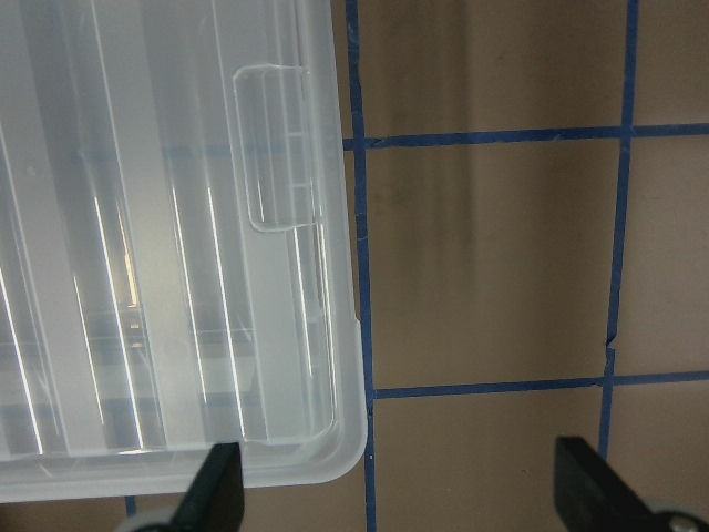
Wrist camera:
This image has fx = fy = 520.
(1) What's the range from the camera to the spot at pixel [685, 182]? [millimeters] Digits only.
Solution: 468
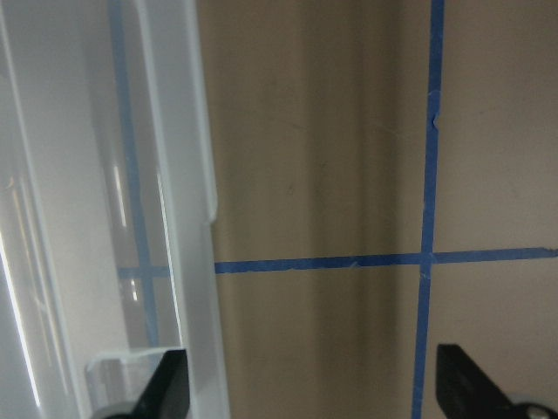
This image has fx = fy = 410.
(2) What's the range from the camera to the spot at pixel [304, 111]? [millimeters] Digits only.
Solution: 314
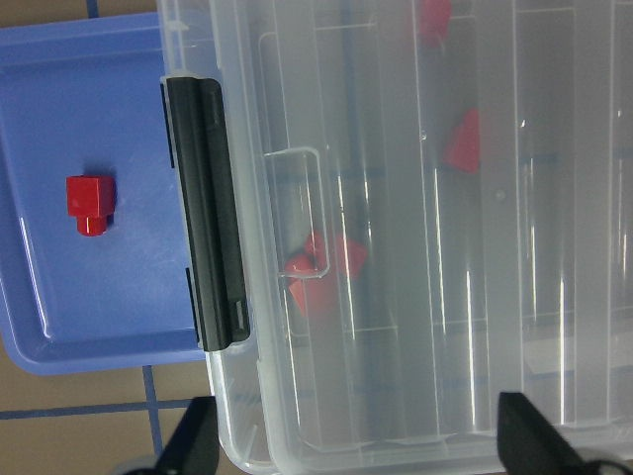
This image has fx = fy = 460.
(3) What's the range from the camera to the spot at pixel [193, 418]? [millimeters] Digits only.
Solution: 129
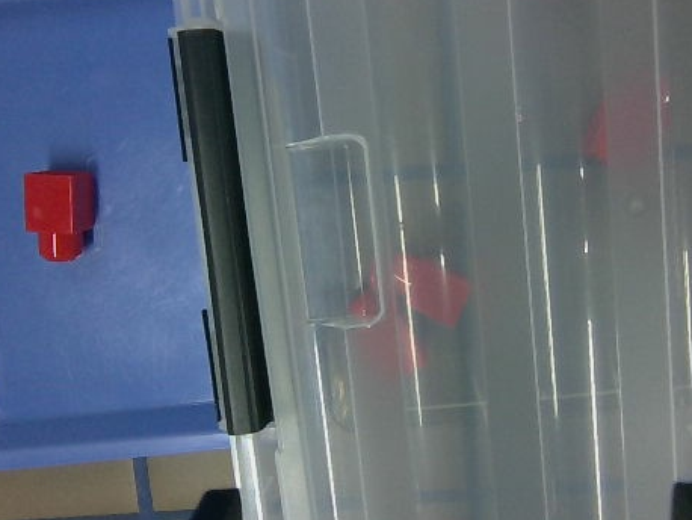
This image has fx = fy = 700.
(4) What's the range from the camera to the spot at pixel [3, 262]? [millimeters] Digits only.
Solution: 492
